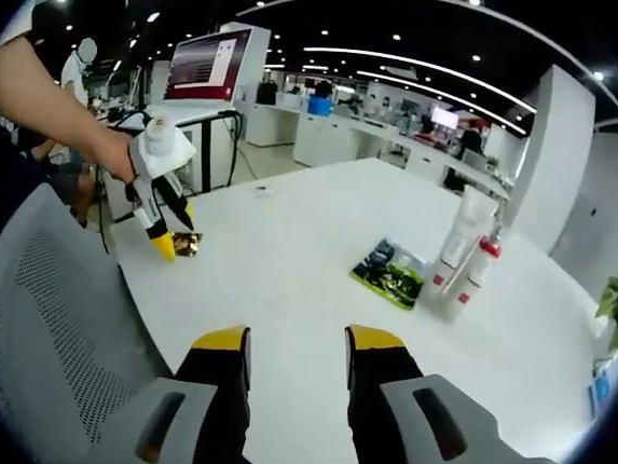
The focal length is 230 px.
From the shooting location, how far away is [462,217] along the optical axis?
26.4 cm

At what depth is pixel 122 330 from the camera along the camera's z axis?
0.605ft

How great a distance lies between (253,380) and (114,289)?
0.228 m

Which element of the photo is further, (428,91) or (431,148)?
(428,91)

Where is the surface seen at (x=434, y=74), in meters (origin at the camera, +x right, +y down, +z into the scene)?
(3.097, -3.768, 3.937)

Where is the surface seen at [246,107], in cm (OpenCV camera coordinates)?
(-107.1, -218.1, 346.0)

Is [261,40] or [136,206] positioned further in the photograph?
[261,40]

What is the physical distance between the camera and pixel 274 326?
0.835ft

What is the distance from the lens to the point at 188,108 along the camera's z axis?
492mm

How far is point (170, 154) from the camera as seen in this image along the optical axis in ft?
0.733

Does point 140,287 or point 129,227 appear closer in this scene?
point 140,287

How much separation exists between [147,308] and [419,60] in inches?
215.29

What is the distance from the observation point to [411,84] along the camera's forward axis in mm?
4543

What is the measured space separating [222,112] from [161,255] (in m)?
0.363

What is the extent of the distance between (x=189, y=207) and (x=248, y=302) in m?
0.194

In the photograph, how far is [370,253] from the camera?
0.416 metres

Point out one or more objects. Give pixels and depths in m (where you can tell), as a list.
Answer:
- gold foil sachet (189, 244): 0.332 m
- grey mesh chair (47, 330)

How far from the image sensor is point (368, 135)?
2.936 metres
